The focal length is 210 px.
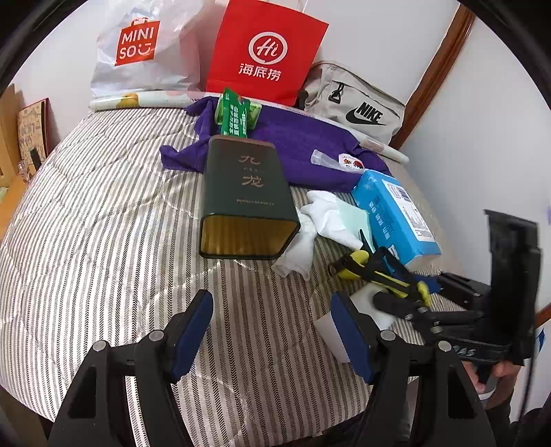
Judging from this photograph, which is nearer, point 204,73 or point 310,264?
point 310,264

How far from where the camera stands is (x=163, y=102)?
0.310 m

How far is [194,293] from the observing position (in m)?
0.168

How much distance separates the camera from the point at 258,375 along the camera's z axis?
0.145 metres

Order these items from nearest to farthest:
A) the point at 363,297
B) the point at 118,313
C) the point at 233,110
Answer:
1. the point at 118,313
2. the point at 363,297
3. the point at 233,110

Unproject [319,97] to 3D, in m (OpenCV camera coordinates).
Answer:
(0.123, -0.367, 0.451)

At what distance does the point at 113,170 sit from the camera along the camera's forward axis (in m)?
0.211

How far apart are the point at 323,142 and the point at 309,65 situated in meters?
0.204

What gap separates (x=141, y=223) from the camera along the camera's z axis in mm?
188

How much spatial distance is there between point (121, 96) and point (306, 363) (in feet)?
1.725

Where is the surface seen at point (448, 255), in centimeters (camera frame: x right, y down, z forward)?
(42.0, 3.9, 37.5)

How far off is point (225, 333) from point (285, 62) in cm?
52.0

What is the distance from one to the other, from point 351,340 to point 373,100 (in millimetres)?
618

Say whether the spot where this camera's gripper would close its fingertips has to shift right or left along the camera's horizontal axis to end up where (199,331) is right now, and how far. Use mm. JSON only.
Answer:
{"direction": "left", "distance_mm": 35}

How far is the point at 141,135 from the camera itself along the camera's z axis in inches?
10.38

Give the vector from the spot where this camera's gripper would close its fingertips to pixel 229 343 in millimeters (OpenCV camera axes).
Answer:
(-34, 50, 24)

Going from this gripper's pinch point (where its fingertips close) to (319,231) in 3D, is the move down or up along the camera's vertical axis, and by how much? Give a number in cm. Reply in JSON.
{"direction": "up", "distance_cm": 4.2}

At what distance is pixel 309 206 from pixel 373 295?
0.116m

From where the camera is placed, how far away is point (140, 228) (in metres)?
0.184

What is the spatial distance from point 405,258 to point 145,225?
11.92 inches

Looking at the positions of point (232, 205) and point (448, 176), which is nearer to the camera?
point (232, 205)

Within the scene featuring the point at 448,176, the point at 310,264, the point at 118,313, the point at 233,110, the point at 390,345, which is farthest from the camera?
the point at 448,176

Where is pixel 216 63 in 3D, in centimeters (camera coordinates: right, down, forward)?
(-12.3, -38.5, 33.1)

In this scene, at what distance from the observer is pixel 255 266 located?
0.203 meters

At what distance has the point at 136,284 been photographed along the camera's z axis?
15.4cm

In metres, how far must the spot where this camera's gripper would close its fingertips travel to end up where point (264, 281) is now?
0.067

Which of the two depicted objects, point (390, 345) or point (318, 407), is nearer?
point (390, 345)
